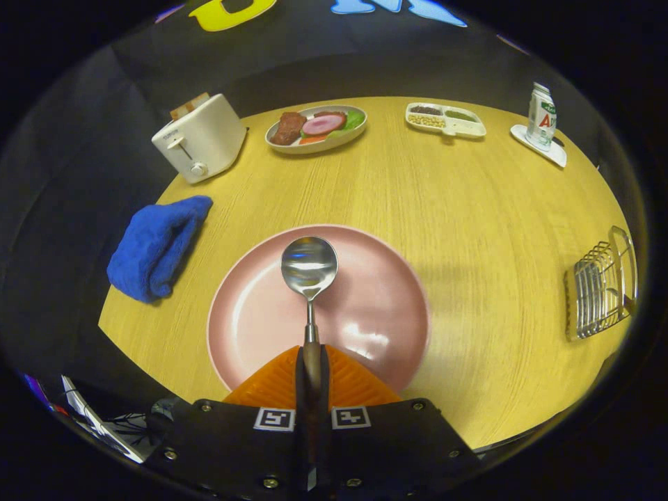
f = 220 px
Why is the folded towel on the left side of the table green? The folded towel on the left is actually blue, not green.
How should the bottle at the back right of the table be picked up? Grip its sides gently, keeping it upright
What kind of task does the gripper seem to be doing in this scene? Handling a spoon at a table
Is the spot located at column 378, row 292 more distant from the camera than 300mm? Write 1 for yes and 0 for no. 0
